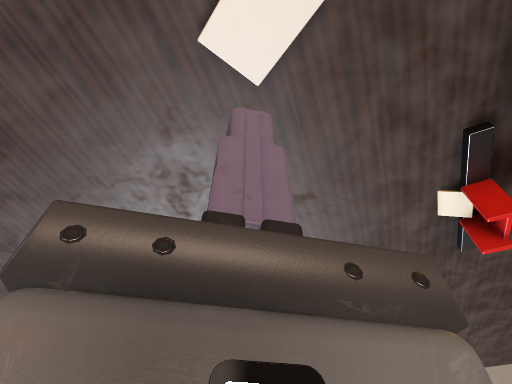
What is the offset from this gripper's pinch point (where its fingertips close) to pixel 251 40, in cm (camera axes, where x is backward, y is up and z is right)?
(-14.8, 12.6, 0.0)

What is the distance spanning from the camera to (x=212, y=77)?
333 millimetres

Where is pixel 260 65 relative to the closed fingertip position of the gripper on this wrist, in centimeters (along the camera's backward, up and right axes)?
(-16.5, 10.7, 0.9)

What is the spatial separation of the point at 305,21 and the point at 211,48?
0.325 ft

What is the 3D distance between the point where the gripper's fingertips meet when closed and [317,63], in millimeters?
220

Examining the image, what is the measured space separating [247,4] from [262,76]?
7.0 centimetres

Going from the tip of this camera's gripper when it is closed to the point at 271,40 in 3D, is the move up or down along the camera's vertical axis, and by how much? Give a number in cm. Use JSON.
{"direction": "up", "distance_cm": 12.6}

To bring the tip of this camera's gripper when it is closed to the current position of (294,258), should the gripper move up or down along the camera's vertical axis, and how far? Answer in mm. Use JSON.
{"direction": "down", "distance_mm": 46}

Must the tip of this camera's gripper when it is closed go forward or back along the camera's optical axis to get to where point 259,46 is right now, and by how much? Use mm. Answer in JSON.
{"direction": "forward", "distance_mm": 152}

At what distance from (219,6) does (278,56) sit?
0.075 metres

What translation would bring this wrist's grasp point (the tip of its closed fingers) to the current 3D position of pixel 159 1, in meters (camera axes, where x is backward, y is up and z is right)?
(-0.134, 0.157, -0.090)

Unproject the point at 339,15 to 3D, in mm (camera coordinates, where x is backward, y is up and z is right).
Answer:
(-293, 179, 85)

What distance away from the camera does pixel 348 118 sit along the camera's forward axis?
368mm

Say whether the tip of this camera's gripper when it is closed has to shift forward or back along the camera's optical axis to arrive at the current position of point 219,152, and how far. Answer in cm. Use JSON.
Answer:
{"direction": "back", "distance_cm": 4.3}

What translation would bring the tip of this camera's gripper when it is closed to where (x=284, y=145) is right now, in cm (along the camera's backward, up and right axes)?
(-24.3, 3.3, 4.3)

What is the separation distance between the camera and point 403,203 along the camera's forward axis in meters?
0.465

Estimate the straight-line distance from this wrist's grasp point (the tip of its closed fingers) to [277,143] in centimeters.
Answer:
24.5

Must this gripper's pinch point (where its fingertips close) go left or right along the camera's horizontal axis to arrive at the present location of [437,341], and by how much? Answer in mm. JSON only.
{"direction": "right", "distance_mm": 41}

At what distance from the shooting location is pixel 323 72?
0.330 meters

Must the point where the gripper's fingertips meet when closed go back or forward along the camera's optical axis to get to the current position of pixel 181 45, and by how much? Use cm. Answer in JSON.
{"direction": "forward", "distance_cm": 16.0}
